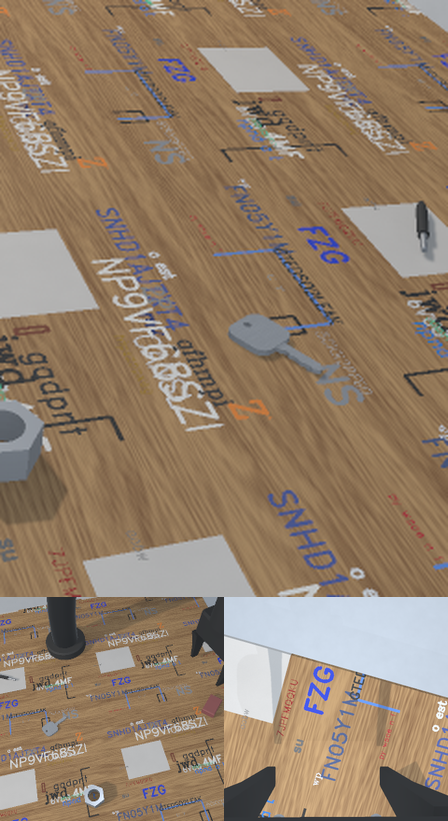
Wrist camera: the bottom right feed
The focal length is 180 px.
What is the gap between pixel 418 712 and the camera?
0.153 metres

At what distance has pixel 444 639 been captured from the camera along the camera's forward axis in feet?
2.550

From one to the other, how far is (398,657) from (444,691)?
0.250 metres

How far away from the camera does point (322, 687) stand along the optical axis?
0.491ft

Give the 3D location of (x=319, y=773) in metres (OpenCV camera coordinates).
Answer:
(-0.014, 0.056, 0.153)

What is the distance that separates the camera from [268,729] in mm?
150

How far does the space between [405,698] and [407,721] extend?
0.020 metres

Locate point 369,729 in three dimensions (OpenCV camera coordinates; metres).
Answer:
(0.028, 0.018, 0.153)

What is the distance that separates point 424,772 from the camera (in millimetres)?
156

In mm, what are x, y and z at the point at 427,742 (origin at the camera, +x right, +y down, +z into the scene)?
(79, 28, 155)

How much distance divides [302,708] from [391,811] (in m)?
0.119

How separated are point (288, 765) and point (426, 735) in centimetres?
12.1

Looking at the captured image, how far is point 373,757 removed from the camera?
0.504ft

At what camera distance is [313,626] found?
0.755 metres

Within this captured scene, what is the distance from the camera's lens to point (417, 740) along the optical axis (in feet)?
0.507

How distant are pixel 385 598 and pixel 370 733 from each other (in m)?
0.802

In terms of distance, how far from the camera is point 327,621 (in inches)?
29.77
